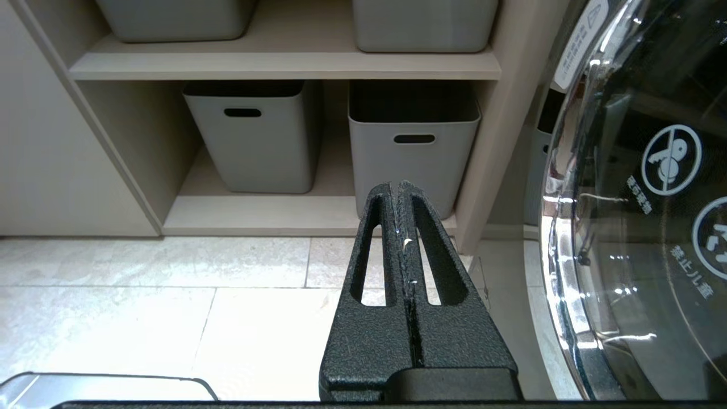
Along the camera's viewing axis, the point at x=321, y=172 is 102.8 cm out.
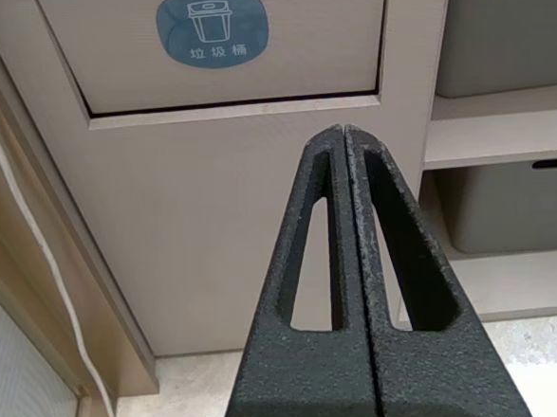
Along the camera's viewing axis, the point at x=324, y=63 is 61.7 cm out.
